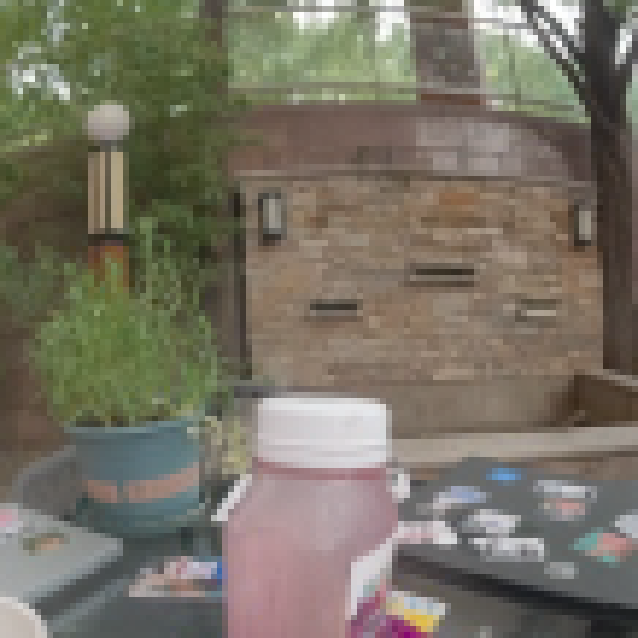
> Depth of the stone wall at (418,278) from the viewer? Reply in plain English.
The z-distance from the camera to the stone wall at (418,278) is 3.30 meters.
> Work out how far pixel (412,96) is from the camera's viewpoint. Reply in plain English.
Pixel (412,96) appears at a camera distance of 3.31 meters.
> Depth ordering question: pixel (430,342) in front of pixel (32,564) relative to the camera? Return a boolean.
false
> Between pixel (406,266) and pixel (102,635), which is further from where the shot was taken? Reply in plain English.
Checking pixel (102,635) against pixel (406,266), the farther from the camera turns out to be pixel (406,266).
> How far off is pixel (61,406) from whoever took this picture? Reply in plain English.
The scene depth at pixel (61,406) is 0.45 meters.
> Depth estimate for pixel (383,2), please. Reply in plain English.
In camera coordinates, pixel (383,2) has a depth of 3.24 meters.
